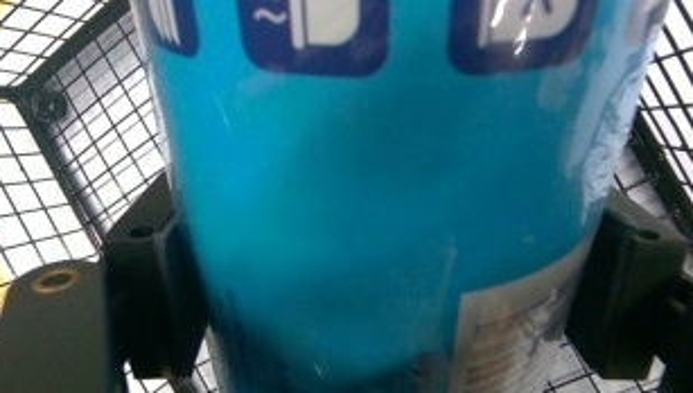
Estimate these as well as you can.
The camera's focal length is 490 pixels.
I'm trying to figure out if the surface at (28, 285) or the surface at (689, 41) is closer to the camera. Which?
the surface at (28, 285)
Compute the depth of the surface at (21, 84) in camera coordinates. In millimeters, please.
about 214 mm
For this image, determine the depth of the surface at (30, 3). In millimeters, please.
about 194 mm
